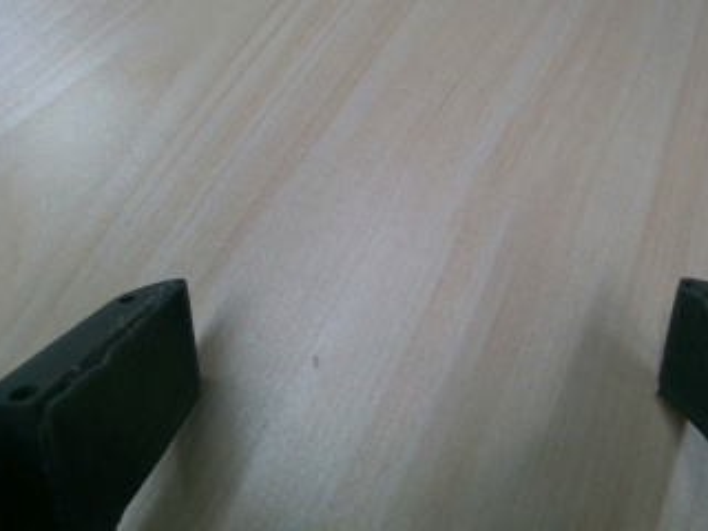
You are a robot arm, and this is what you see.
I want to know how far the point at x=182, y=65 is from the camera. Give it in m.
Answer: Looks like 0.141 metres.
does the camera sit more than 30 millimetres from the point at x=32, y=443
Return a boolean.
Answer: true
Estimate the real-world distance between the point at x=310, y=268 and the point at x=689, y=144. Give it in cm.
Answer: ~10.4 centimetres
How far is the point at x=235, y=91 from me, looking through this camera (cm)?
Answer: 13.6 centimetres or so.
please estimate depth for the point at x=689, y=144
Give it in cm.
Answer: Roughly 12.1 centimetres.
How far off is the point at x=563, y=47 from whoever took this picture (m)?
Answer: Close to 0.137 metres.
